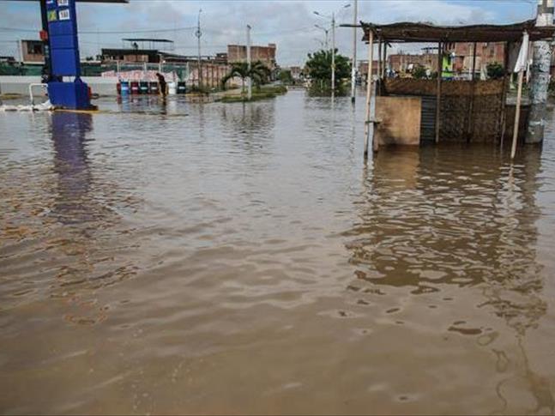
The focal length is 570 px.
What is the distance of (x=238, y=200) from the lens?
9.27m

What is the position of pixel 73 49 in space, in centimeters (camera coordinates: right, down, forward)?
(-1142, -888, 3148)

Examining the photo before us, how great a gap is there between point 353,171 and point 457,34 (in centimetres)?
572

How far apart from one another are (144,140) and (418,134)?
8.39m

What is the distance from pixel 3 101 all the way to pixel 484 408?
1917 inches

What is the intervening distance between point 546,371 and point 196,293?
2.98 meters

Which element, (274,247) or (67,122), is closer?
(274,247)

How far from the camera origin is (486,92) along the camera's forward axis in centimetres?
1671

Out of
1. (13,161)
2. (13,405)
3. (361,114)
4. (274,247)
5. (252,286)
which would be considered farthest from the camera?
(361,114)

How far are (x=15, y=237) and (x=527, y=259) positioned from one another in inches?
242

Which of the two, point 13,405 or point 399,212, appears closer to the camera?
point 13,405

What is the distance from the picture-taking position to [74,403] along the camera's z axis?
360 cm

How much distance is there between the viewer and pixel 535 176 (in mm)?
11842

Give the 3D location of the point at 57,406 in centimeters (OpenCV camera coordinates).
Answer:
(-139, 126, 357)

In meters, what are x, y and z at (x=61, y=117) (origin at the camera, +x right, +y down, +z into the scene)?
(-10.58, -4.41, 27.53)

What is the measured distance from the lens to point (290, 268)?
611 cm

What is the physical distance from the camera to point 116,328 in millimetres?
4643

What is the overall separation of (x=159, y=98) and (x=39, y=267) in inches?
1771

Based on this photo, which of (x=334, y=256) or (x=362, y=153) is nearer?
(x=334, y=256)

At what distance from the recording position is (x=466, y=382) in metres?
3.91

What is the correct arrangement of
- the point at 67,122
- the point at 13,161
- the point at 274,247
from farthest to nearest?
the point at 67,122 → the point at 13,161 → the point at 274,247

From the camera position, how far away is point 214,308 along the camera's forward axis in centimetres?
508

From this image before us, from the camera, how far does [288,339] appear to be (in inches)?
177
